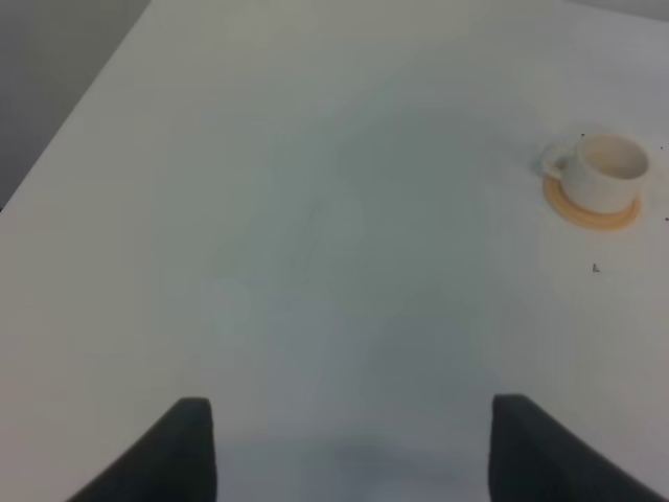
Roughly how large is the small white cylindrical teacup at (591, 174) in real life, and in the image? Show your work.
Real size ≈ 7.3 cm
Edges: (546, 174), (647, 174)
Apparent size = 647 - 546 = 101 px
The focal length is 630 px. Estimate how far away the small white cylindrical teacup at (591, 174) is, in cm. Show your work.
Depth = focal length × real size / apparent size = 630 × 7.3 / 101 = 45.5 cm
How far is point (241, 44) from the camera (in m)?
0.594
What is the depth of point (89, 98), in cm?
53.8
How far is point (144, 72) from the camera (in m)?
0.562
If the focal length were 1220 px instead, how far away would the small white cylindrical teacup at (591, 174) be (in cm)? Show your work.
Depth = focal length × real size / apparent size = 1220 × 7.3 / 101 = 88.2 cm
